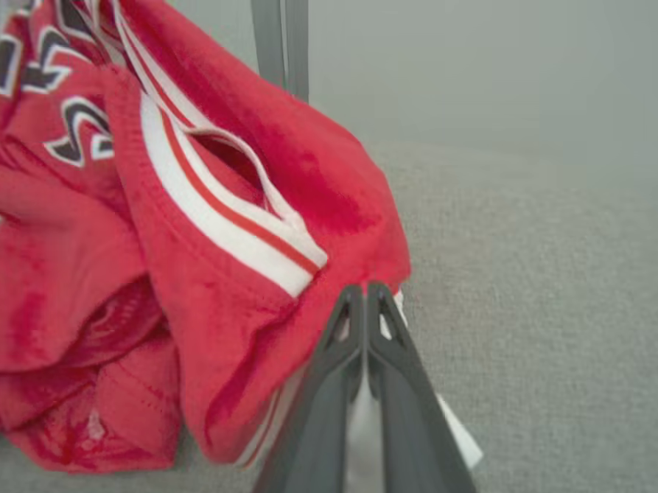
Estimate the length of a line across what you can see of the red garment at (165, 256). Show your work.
Real size ≈ 15.8 cm
Edge pixels: (85, 471), (239, 63)
Size in pixels = sqrt((239 - 85)^2 + (471 - 63)^2) = 436 px
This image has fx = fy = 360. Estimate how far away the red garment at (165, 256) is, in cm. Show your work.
Depth = focal length * real size / size in pixels = 360 * 15.8 / 436 = 13.0 cm
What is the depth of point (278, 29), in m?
0.500
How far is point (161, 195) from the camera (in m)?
0.116
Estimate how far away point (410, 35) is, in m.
0.485
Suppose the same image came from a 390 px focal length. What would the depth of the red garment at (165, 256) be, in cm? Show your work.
Depth = focal length * real size / size in pixels = 390 * 15.8 / 436 = 14.1 cm
